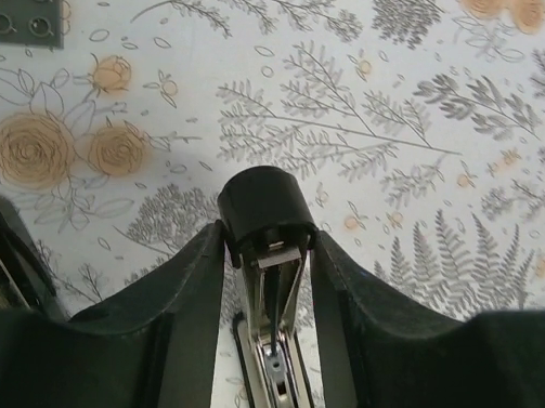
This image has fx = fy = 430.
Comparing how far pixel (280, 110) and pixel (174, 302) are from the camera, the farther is pixel (280, 110).
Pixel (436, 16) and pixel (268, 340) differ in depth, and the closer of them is pixel (268, 340).
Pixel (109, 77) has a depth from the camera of 8.5 inches.
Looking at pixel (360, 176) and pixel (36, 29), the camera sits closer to pixel (36, 29).
